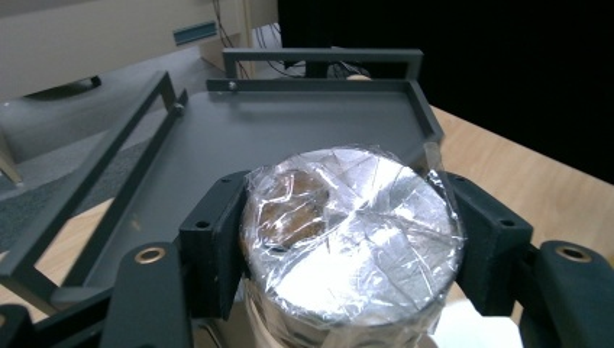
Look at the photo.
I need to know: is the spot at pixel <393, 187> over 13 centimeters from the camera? no
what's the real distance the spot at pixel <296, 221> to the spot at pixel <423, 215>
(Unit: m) Best guess: 0.032 meters.
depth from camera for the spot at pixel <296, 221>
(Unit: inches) Roughly 3.1 inches from the viewpoint.
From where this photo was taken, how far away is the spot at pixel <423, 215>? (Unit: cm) It's about 7.8 centimeters away.
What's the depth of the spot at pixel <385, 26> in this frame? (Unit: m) Roughly 1.184 meters from the viewpoint.
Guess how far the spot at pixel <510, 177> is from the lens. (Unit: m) Looks like 0.551 meters.
